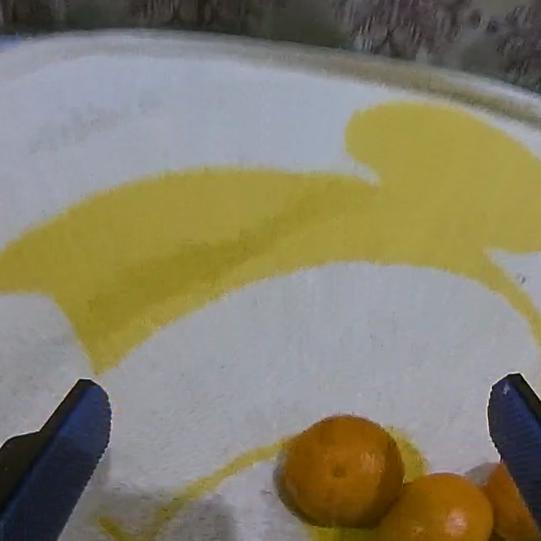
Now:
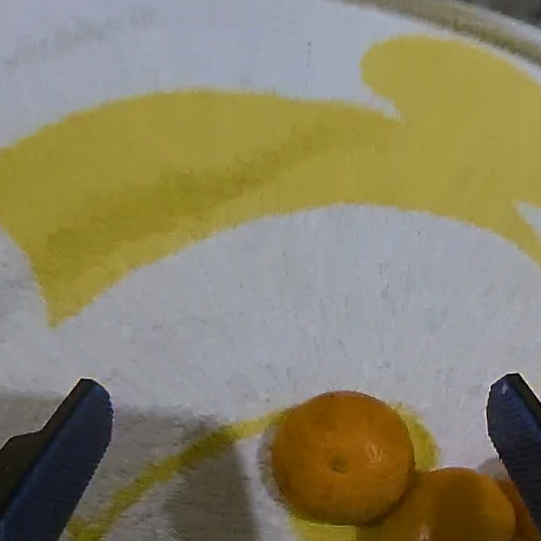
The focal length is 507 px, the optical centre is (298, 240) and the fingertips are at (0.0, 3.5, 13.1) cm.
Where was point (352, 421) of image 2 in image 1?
[348, 435]
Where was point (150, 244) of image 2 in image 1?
[173, 305]
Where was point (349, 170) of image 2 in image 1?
[338, 232]
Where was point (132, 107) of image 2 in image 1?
[148, 186]
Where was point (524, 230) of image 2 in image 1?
[494, 273]
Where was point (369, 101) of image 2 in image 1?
[353, 168]
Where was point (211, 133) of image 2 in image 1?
[218, 207]
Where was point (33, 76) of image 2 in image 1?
[56, 159]
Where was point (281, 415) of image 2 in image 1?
[291, 440]
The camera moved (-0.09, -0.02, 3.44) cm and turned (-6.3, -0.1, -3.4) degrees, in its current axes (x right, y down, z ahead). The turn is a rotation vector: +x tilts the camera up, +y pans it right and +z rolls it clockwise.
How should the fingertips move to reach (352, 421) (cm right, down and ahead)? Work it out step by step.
Same point in image 1: (348, 435)
Lens distortion: too large to triangulate
Depth by eye ≈ 12.4 cm
Right of the camera ≈ 1.4 cm
Down from the camera ≈ 4.7 cm
Offset = (right, down, depth) - fingertips = (1.4, 4.7, 12.4) - (0.0, 3.5, 13.1) = (1.4, 1.2, -0.7) cm
Between the fingers? yes
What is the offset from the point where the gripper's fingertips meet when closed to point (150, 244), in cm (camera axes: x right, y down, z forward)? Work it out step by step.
Same point in image 1: (173, 305)
Lens distortion: small
Corrected for the turn = (173, 305) rotated by (6.3, 0.1, 3.4) degrees = (173, 241)
Parallax in x = 173 - 150 = 23 px
Pixels from centre = 173 - 298 = -125 px
Depth = (focal length * move right - pixels from centre * move ahead) / parallax = (507 * (-0.09) - (-125) * 3.44) / 23 = (-45.63 - (-430)) / 23 = 384.37 / 23 = 16.7 cm
Right of the camera = (x - centre x) * depth / focal length = (150 - 298) * 16.7 / 507 = -4.9 cm
Down from the camera = (y - centre y) * depth / focal length = (244 - 240) * 16.7 / 507 = 0.1 cm
Offset = (right, down, depth) - fingertips = (-4.9, 0.1, 16.7) - (0.0, 3.5, 13.1) = (-4.9, -3.4, 3.6) cm
Between the fingers? no
